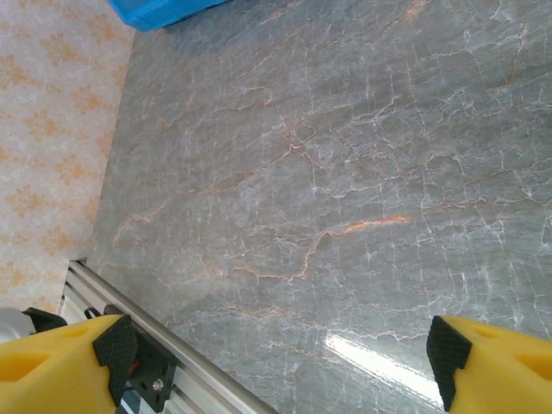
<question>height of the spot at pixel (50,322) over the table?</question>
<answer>roughly 11.3 cm</answer>
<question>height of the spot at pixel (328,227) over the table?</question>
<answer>roughly 0.0 cm</answer>
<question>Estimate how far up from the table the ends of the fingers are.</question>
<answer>roughly 17.4 cm</answer>
